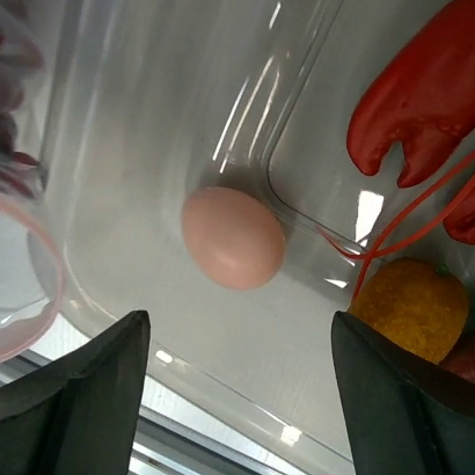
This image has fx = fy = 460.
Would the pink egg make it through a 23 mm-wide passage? no
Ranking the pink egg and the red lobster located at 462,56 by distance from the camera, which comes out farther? pink egg
